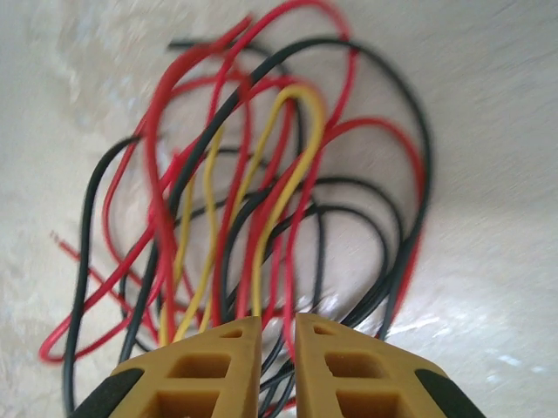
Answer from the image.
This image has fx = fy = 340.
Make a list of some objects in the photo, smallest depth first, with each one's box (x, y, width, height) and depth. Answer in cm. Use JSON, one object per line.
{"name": "yellow wire", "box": [252, 84, 73, 232], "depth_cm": 11.7}
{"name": "black wire", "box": [63, 37, 370, 375], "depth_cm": 12.9}
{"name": "black wire", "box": [261, 205, 128, 206], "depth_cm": 13.6}

